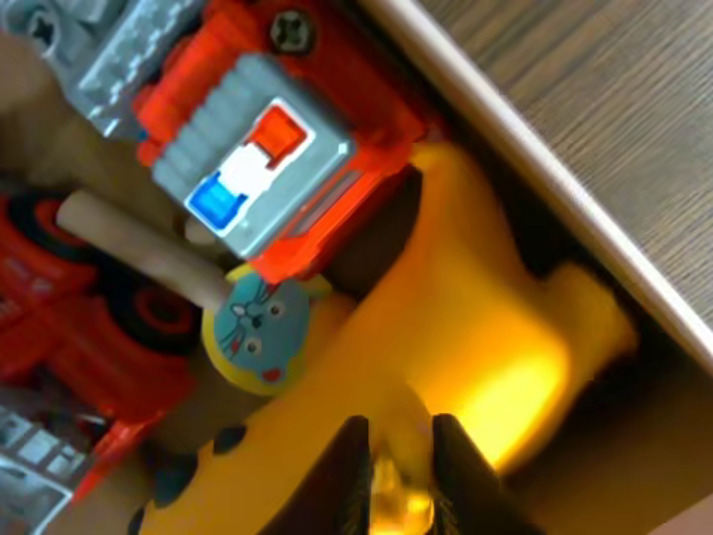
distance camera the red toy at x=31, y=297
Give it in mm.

150 millimetres

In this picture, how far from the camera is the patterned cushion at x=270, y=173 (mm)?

I can't spot any patterned cushion.

